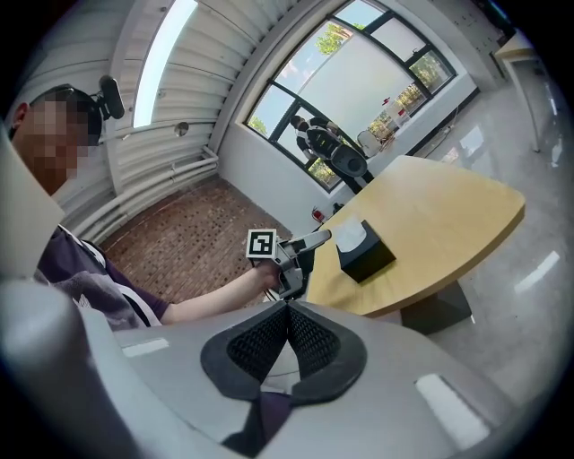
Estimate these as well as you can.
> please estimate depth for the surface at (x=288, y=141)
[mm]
Close to 2237 millimetres.
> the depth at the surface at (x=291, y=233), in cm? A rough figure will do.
It's about 304 centimetres away.
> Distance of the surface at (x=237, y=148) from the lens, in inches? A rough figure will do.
The surface at (x=237, y=148) sits about 89 inches away.
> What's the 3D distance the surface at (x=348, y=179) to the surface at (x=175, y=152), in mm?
Roughly 2716 millimetres.
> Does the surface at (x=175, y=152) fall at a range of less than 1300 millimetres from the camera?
no
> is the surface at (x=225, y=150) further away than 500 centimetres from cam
no
